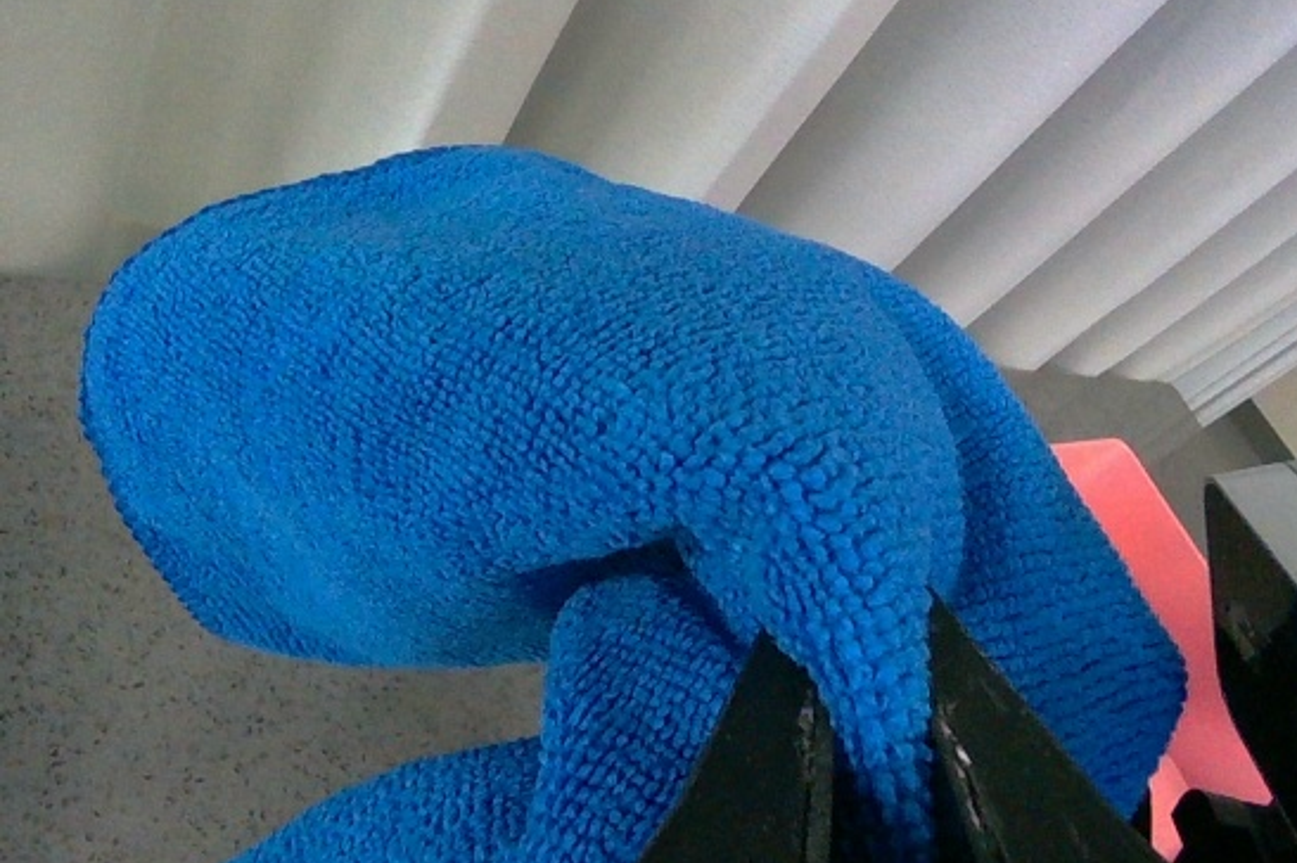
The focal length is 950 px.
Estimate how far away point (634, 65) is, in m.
0.48
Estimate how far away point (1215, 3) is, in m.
0.60
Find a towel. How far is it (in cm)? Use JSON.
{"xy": [525, 416], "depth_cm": 9.8}
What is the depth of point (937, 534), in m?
0.09
